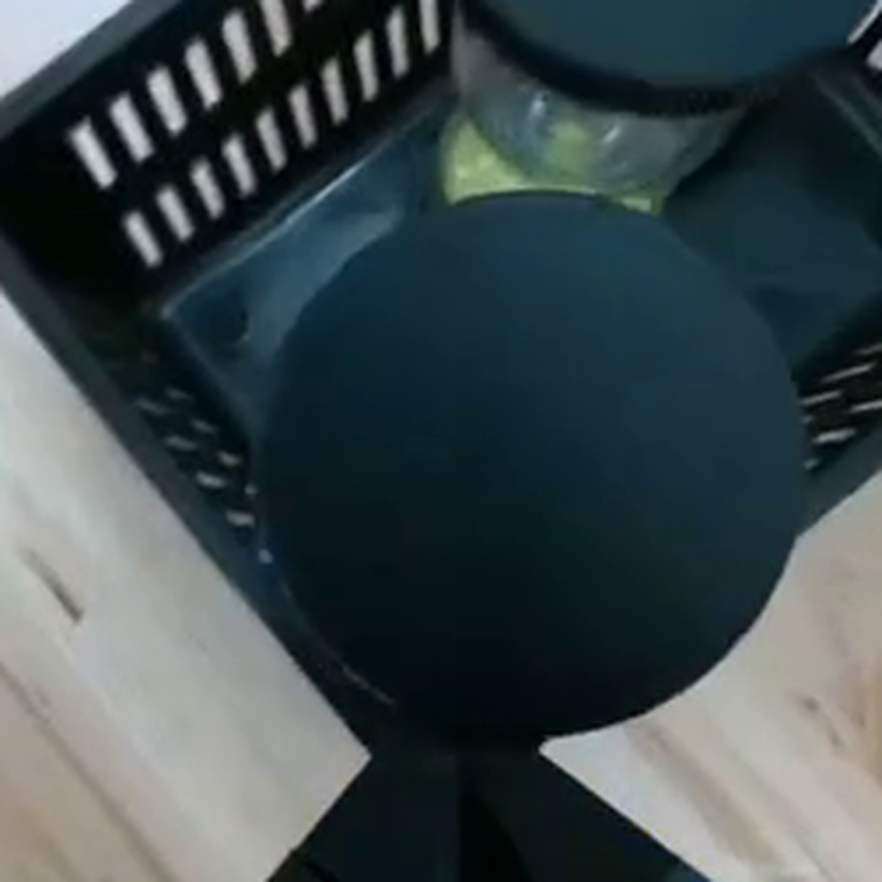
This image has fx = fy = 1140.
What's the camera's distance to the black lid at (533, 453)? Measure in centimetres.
9.1 centimetres.

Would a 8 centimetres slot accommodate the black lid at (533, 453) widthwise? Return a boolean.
True

